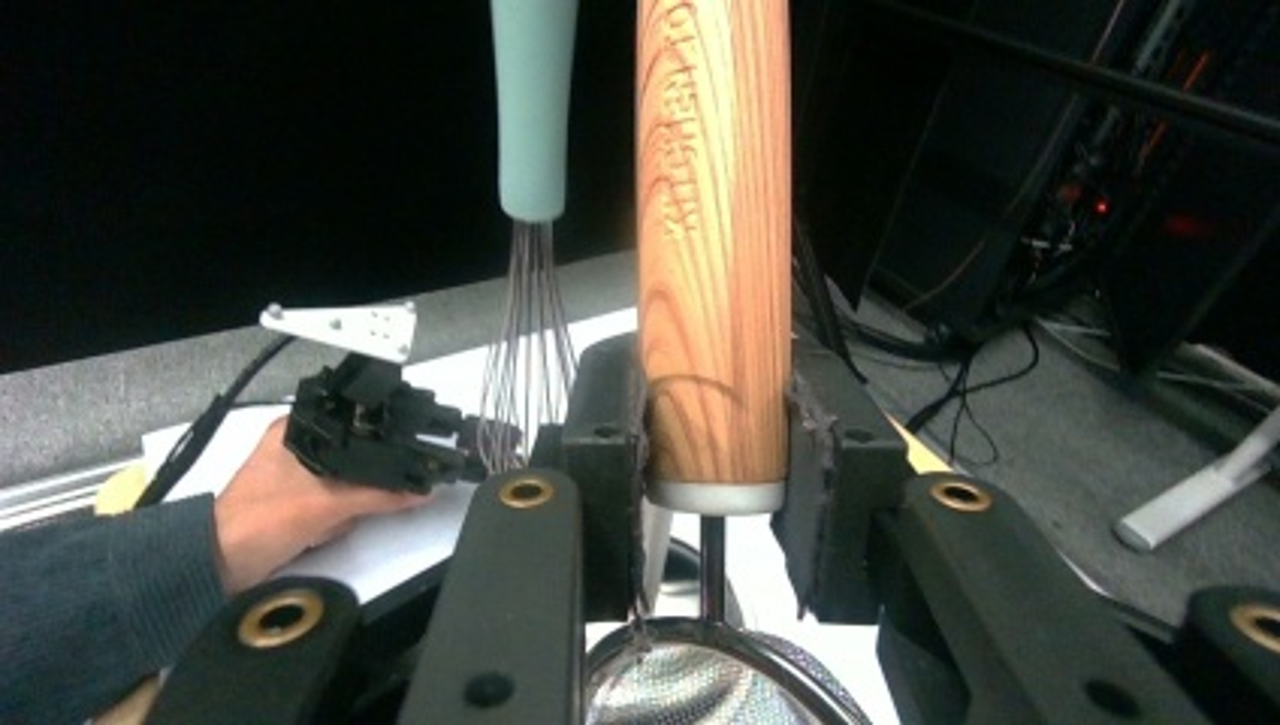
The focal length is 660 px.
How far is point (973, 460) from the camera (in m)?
1.428
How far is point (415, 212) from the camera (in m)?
1.440
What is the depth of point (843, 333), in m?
1.724
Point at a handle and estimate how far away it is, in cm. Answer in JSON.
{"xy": [713, 61], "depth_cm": 9.1}
